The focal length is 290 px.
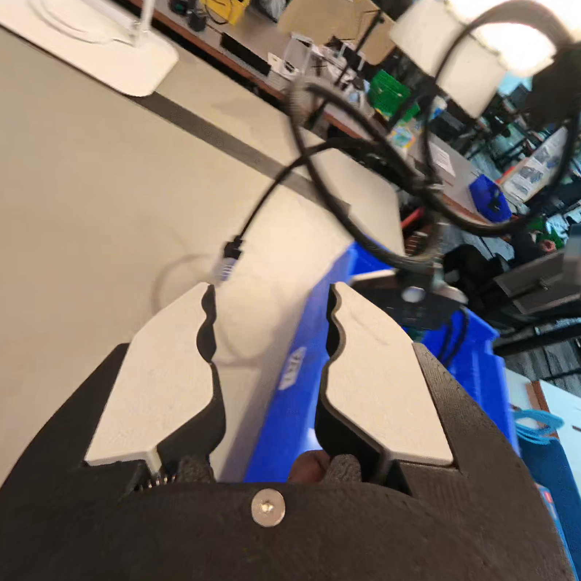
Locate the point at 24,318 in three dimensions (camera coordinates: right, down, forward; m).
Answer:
(-0.201, 0.021, 0.209)

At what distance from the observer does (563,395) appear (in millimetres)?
1393

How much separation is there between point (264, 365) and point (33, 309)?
199 mm

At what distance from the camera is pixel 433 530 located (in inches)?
1.84

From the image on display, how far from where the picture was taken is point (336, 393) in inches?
2.93

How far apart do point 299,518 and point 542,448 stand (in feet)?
3.236

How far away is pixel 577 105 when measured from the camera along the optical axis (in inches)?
5.23

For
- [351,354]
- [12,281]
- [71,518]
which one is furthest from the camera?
[12,281]

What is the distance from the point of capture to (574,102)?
135mm

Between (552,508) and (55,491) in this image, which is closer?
(55,491)

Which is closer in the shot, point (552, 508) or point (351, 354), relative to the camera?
point (351, 354)

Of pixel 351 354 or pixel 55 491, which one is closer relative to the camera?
pixel 55 491

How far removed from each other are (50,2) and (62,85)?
13.1 centimetres

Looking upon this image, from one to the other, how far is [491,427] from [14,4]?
22.93 inches

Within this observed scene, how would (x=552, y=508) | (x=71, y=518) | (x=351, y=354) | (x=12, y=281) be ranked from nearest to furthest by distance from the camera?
(x=71, y=518) < (x=351, y=354) < (x=12, y=281) < (x=552, y=508)

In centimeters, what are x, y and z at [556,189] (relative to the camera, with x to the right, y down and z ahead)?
(11.9, -4.5, 14.3)

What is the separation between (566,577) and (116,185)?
1.233 feet

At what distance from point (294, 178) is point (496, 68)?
32.6 centimetres

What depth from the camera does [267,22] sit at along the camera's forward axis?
183.9 cm

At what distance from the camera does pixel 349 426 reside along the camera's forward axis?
6.6cm

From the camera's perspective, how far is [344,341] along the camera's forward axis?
0.093 metres

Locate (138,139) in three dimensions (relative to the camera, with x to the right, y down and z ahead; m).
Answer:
(-0.183, -0.178, 0.348)

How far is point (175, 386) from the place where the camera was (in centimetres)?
7.4
